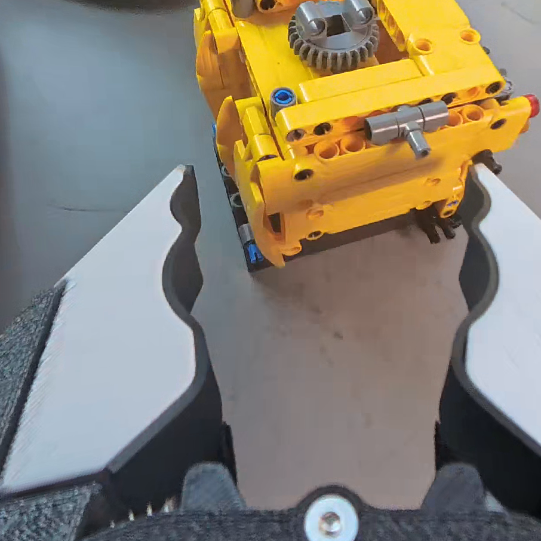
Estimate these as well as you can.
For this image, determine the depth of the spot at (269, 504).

19.1 centimeters

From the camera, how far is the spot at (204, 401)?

7.6 centimeters

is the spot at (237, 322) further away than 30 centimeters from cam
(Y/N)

N

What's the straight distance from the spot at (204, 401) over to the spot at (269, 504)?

13.2 centimeters

